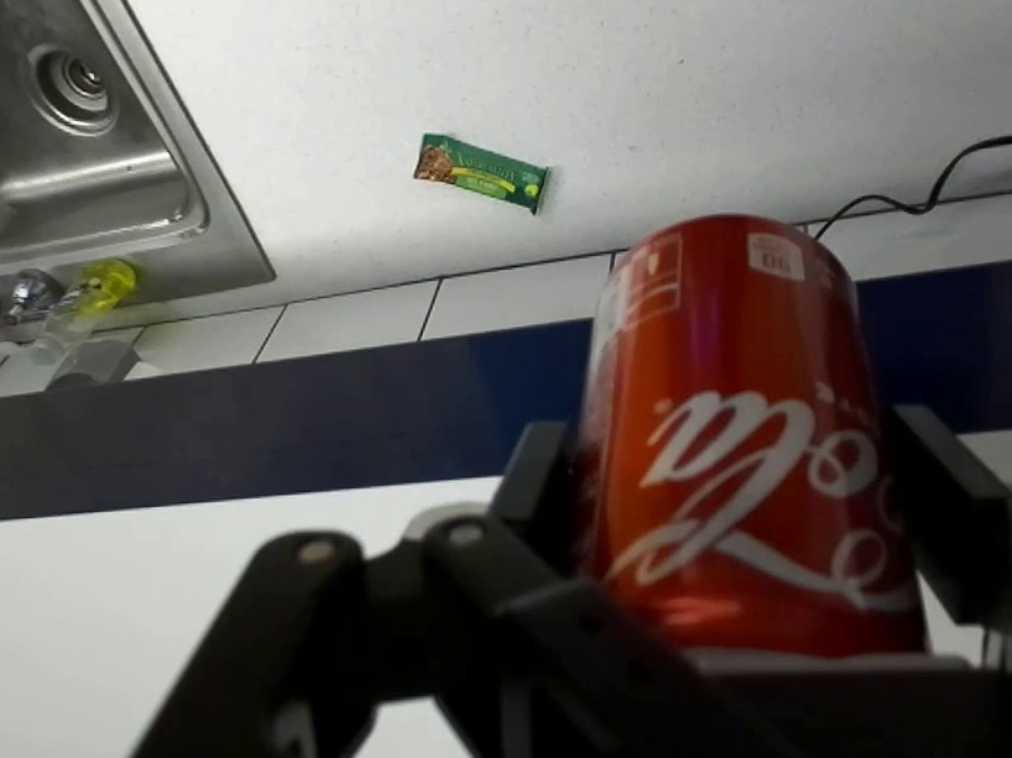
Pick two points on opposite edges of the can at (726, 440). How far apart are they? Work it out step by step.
Physical size ~ 5.1 cm
Opposite edges: (579, 450), (883, 431)
Size in pixels = sqrt((883 - 579)**2 + (450 - 431)**2) = 305 px
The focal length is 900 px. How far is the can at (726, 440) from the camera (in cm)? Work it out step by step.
Depth = focal length * physical size / size in pixels = 900 * 5.1 / 305 = 15.0 cm
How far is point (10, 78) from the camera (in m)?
1.072
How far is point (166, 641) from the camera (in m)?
0.342
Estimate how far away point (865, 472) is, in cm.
13.9
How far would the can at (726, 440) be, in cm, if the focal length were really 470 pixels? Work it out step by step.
Depth = focal length * physical size / size in pixels = 470 * 5.1 / 305 = 7.9 cm
